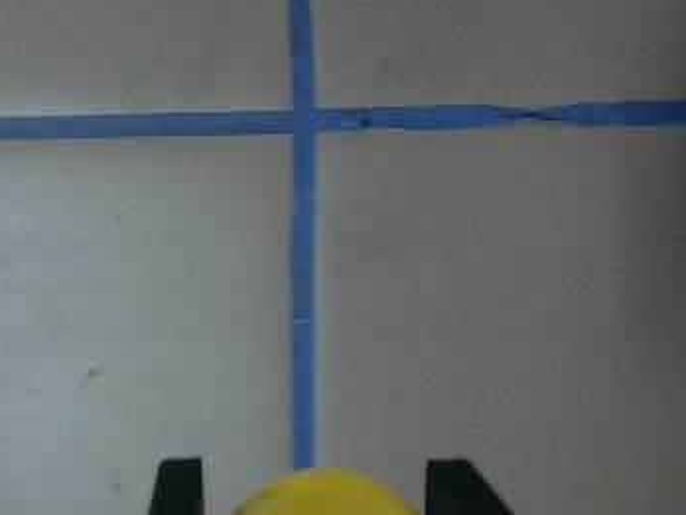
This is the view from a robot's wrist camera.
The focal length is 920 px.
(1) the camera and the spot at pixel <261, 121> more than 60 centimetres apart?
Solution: No.
